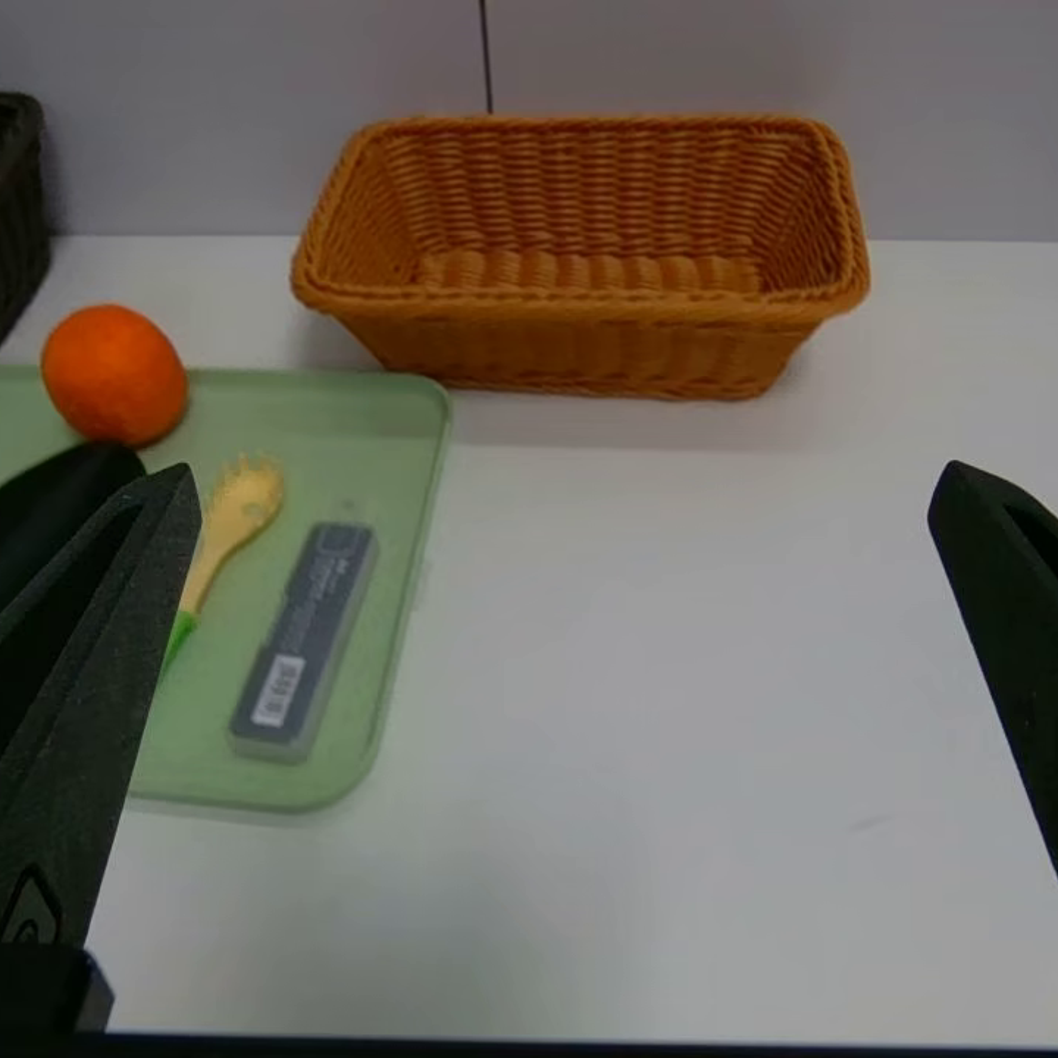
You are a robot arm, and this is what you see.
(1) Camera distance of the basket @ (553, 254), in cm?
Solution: 62.4 cm
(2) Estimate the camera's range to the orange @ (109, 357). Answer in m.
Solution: 0.490 m
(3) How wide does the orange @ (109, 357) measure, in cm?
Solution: 7.7 cm
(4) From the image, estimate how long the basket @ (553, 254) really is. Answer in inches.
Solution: 11.2 in
